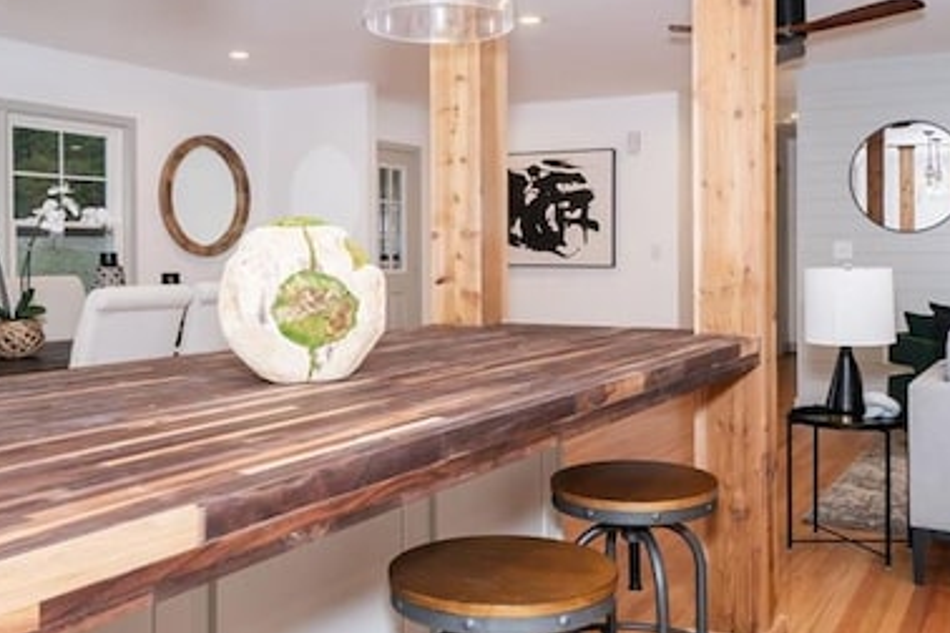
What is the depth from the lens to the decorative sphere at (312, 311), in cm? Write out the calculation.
Opposite edges: (217, 301), (387, 301)
Real size across the view: about 26.0 cm
Apparent size = 387 - 217 = 170 px
Focal length: about 980 px
Depth = focal length * real size / apparent size = 980 * 26.0 / 170 = 149.9 cm
